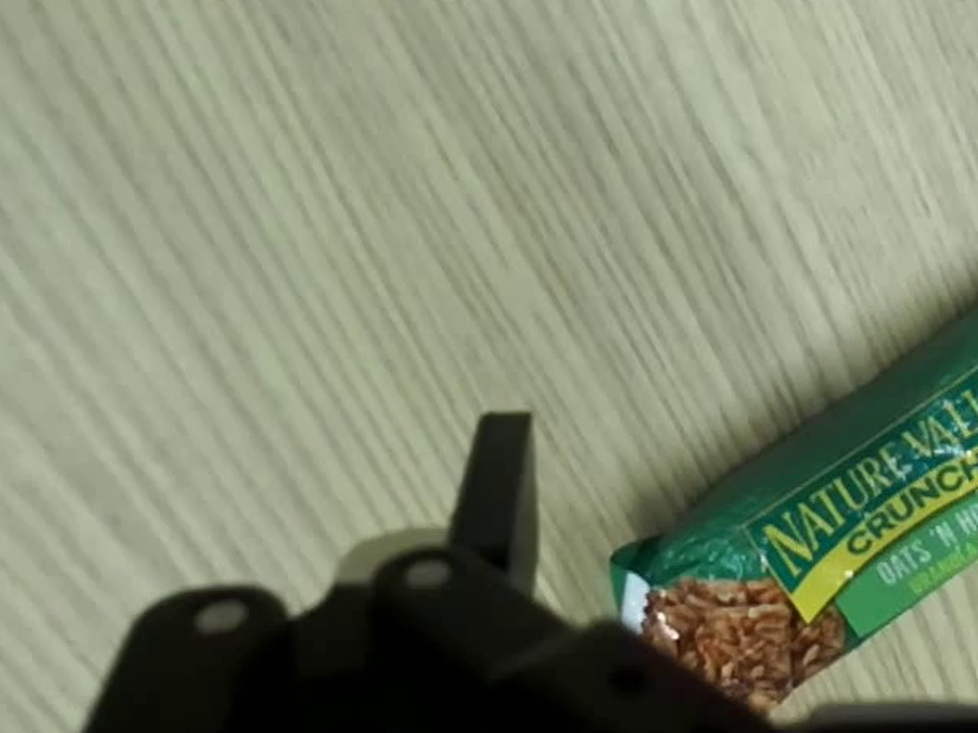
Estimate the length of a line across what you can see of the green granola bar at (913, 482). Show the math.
Real size ≈ 4.0 cm
Opposite edges: (851, 395), (969, 562)
Size in pixels = √((969 − 851)² + (562 − 395)²) = 204 px
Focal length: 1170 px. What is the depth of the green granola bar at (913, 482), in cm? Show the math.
Depth = focal length × real size ÷ size in pixels = 1170 × 4.0 ÷ 204 = 22.9 cm
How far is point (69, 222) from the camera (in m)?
0.20
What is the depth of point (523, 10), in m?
0.21
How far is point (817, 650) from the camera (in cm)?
23.2
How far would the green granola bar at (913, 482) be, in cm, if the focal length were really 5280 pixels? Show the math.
Depth = focal length × real size ÷ size in pixels = 5280 × 4.0 ÷ 204 = 103.5 cm
